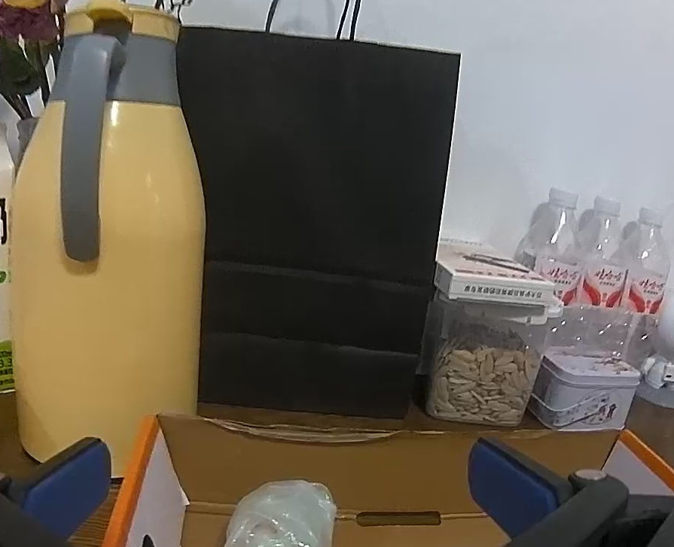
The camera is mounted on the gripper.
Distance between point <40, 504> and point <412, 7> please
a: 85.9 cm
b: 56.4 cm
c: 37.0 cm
b
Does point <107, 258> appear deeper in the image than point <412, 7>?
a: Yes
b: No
b
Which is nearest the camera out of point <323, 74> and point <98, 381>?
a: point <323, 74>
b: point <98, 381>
b
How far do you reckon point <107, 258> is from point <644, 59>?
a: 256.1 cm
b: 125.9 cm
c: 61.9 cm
c
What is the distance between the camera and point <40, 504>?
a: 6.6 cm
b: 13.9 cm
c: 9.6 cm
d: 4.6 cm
c
